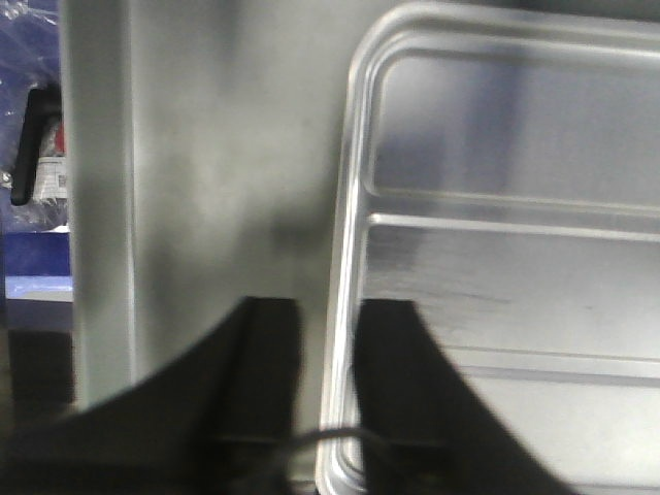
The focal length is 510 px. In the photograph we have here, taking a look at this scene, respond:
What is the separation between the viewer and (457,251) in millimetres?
153

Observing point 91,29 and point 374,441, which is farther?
point 91,29

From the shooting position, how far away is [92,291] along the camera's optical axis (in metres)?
0.148

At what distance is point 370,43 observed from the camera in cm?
13.9

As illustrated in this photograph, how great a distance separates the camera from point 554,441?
16.5 cm

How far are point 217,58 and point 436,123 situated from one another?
0.063 metres

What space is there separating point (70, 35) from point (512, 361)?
15.3 cm

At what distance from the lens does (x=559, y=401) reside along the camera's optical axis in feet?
0.534

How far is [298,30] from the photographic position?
0.141 m

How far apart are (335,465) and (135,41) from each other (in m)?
0.139

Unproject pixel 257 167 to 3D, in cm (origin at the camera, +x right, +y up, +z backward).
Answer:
(-1.8, 1.6, -15.0)

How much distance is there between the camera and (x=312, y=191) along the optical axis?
15.1cm

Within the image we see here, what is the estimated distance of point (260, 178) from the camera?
15.1 centimetres

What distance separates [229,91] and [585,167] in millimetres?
102

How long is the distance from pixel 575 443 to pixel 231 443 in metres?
0.137

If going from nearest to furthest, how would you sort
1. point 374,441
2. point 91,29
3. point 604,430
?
point 374,441, point 91,29, point 604,430

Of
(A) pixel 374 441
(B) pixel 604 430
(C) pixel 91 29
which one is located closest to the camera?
(A) pixel 374 441

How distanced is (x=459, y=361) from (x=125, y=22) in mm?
137

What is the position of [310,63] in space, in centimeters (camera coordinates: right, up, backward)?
(-0.2, 4.4, -14.3)

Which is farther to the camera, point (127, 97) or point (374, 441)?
point (127, 97)

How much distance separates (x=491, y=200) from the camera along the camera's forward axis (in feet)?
0.491

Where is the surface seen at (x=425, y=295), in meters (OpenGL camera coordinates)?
(0.032, -0.022, -0.155)
